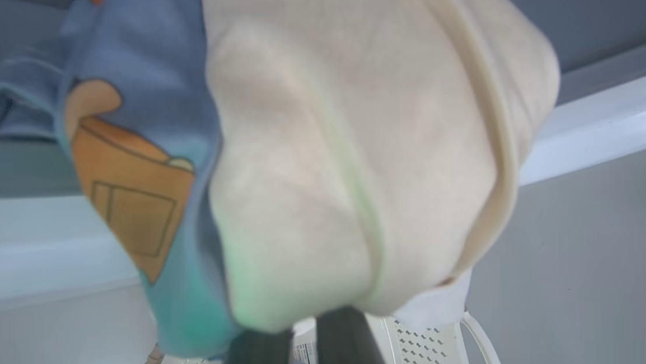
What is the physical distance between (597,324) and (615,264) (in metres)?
0.108

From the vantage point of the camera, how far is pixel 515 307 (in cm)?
42.4

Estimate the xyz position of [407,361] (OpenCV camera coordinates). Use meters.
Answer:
(0.101, 0.217, 0.357)

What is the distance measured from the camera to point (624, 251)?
483 millimetres

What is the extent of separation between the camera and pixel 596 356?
42.9cm

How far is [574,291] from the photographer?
1.467 feet

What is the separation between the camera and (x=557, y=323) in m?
0.430

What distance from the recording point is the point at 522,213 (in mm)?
460

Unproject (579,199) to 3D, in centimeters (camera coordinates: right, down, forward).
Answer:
(43.1, 3.0, 48.8)

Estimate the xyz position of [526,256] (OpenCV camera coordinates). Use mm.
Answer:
(307, 112, 445)

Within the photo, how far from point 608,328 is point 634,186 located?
0.265 m

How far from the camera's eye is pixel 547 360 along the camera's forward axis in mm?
415

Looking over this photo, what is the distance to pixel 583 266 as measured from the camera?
0.460 metres

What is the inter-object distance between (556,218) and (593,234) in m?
0.074

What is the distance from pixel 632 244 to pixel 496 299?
298 millimetres

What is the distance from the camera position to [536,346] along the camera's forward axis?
41.6 cm
